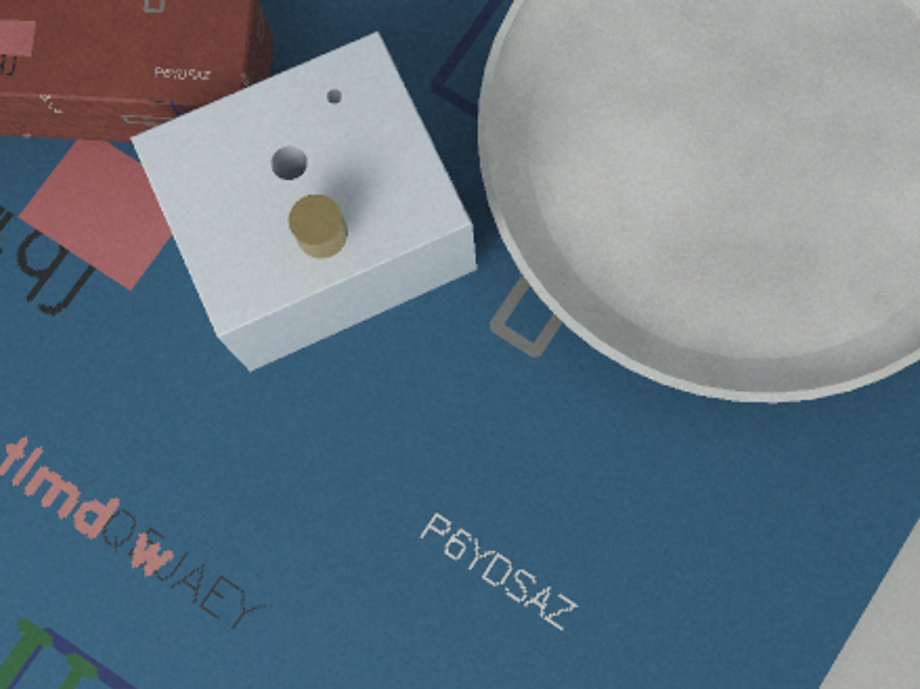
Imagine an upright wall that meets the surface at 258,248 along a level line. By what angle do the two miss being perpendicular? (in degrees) 0
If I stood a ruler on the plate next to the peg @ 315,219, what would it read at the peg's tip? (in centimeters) 1
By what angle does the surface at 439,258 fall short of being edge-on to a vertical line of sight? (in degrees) 0
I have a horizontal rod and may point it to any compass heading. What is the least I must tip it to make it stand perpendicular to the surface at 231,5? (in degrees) 90
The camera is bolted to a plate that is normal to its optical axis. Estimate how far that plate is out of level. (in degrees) 14
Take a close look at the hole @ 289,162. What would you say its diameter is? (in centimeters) 1
